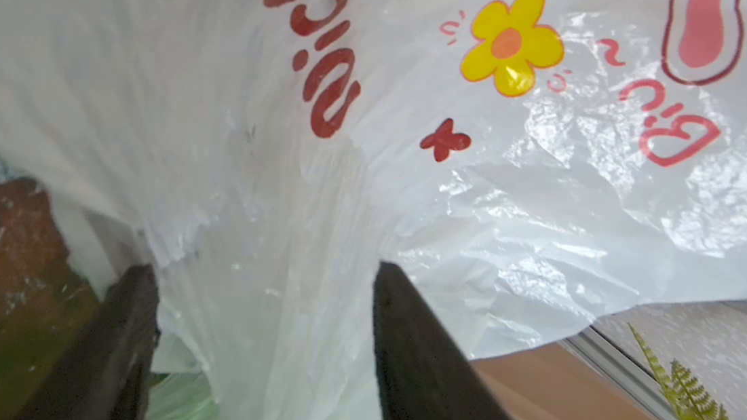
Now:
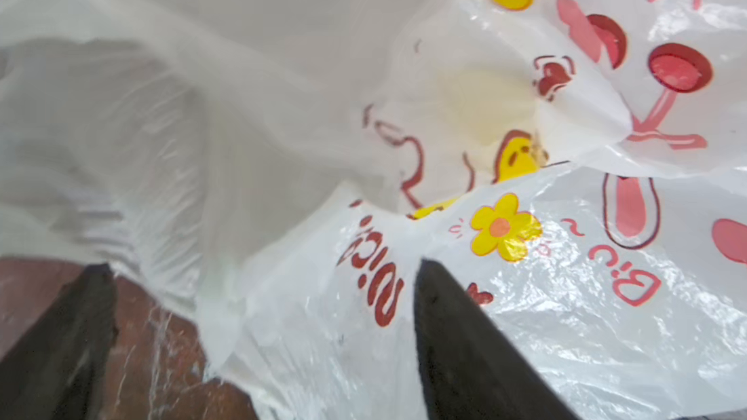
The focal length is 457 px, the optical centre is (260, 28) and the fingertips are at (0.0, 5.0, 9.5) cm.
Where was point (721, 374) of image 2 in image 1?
out of view
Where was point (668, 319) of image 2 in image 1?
[706, 184]
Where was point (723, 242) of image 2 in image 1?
out of view
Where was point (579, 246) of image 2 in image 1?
[611, 81]
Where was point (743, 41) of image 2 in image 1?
out of view
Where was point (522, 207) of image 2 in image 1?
[545, 19]
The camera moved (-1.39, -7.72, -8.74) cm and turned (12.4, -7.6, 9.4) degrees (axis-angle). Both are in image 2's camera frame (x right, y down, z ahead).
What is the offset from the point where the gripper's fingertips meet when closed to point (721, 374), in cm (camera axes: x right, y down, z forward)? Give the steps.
Same point in image 1: out of view, so can't triangulate
Depth ≈ 19.9 cm
Right of the camera ≈ 20.2 cm
Down from the camera ≈ 14.2 cm
From the fingertips = (right, down, depth) − fingertips = (20.2, 14.2, 19.9) − (0.0, 5.0, 9.5) = (20.2, 9.2, 10.4) cm
Between the fingers? no
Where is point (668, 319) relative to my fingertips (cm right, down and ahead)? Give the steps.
Same point in image 1: (706, 184)
Lens distortion: small
Without the rotation = (706, 184) rotated by (-12.4, 7.6, -9.4) degrees = (934, 238)
Disparity in x = 934 − 668 = 266 px
Pixels from centre = 934 − 260 = 674 px
Depth = (focal length × move right − pixels from centre × move ahead) / disparity = (457 × (-1.39) − 674 × (-8.74)) / 266 = (-635.23 − (-5890.76)) / 266 = 5255.53 / 266 = 19.8 cm
Right of the camera ≈ 17.8 cm
Down from the camera ≈ 11.9 cm
From the fingertips = (right, down, depth) − fingertips = (17.8, 11.9, 19.8) − (0.0, 5.0, 9.5) = (17.8, 6.9, 10.3) cm
Between the fingers? no
